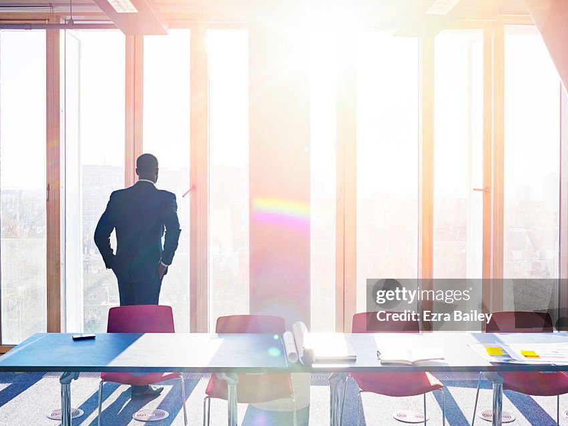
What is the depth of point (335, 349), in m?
2.538
